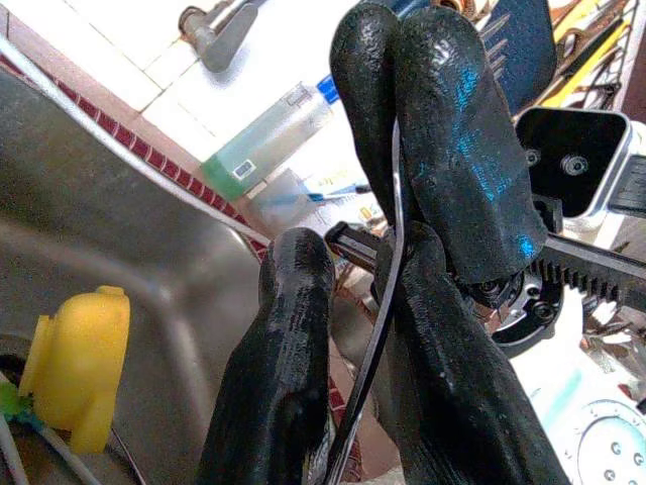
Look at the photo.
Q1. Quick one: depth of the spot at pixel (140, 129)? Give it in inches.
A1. I'd say 16.9 inches.

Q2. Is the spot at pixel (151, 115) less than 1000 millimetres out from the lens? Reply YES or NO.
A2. YES

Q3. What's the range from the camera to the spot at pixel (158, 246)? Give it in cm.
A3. The depth is 47.1 centimetres.

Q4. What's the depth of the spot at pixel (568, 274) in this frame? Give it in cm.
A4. Close to 14.1 centimetres.

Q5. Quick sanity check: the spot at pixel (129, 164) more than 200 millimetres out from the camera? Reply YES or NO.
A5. YES

